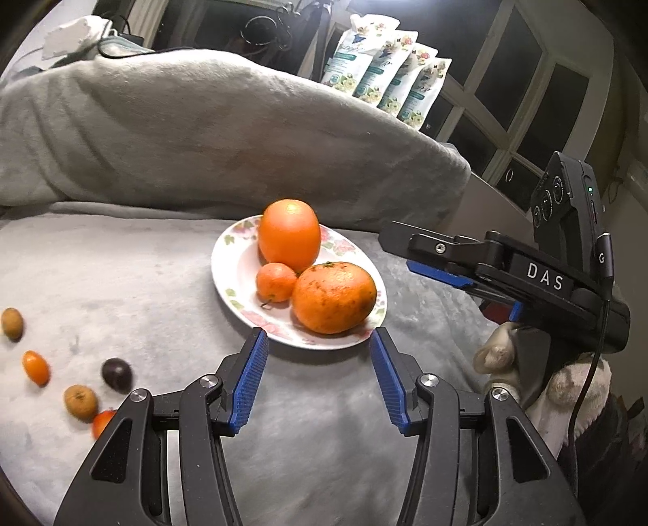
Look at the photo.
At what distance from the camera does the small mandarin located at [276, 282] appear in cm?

21.3 centimetres

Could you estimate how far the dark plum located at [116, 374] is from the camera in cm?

11.4 centimetres

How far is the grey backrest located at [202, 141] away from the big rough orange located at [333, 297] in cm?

20.8 centimetres

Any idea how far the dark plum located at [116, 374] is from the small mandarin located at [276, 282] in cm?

15.2 centimetres

